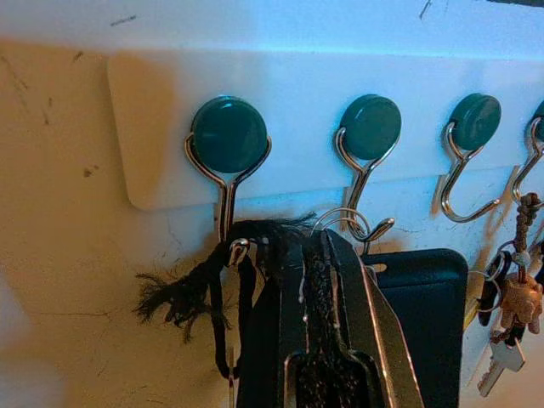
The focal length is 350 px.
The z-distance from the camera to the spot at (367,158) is 11.0 centimetres.
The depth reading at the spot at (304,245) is 9.6 centimetres.
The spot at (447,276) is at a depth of 13.1 centimetres.
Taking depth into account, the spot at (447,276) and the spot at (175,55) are 12.0 centimetres apart.
